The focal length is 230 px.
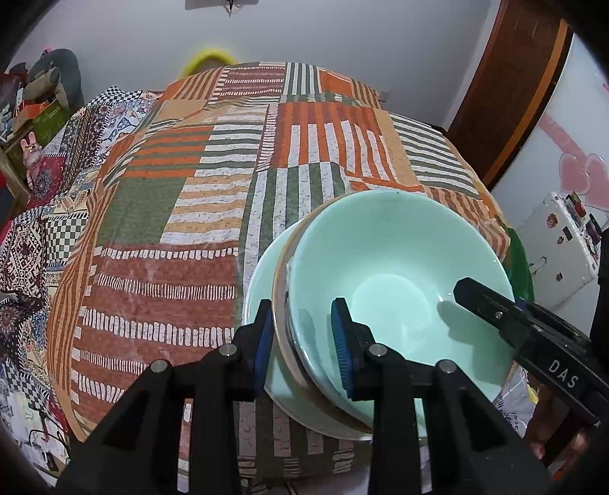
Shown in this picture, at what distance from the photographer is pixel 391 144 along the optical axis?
0.318 metres

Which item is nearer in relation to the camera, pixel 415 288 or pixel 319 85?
pixel 415 288

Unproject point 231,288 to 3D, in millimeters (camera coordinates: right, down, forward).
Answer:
(-59, 34, 179)

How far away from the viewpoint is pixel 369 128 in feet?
1.057

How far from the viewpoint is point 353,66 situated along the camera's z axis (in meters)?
1.237

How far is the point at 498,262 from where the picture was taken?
0.390 ft

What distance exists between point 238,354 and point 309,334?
0.035 metres

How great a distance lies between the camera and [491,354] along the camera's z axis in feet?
0.341

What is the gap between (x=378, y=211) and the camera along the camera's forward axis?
143mm

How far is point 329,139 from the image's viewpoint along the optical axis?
281 mm

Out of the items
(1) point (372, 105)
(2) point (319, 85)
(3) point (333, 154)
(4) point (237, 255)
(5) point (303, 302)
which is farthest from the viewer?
(1) point (372, 105)

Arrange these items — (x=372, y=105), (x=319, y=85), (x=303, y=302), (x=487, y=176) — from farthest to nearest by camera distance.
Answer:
1. (x=487, y=176)
2. (x=372, y=105)
3. (x=319, y=85)
4. (x=303, y=302)

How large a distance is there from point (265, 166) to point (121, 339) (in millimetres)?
235

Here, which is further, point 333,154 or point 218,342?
point 333,154

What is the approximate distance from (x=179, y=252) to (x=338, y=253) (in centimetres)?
14.3

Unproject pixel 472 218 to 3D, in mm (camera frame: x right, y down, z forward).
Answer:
(220, -36, 248)

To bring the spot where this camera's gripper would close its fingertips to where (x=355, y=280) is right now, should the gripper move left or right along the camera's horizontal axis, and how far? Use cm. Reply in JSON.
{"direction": "right", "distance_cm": 3.3}

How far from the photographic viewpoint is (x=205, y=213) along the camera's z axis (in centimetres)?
21.5

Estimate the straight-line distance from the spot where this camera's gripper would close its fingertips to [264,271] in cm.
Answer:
4.7

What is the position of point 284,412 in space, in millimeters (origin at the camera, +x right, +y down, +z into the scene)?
(-15, 115, 131)

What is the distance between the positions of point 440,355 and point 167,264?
229mm

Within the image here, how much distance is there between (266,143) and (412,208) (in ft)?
0.721

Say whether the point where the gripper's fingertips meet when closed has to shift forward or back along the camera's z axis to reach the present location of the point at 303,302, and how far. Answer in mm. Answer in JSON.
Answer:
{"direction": "back", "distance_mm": 27}

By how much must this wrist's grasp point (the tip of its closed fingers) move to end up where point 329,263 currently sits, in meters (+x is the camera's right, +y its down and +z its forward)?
(0.014, -0.025, 0.001)

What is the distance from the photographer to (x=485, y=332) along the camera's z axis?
117 millimetres

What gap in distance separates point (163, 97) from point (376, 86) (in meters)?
1.529

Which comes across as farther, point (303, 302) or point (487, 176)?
point (487, 176)
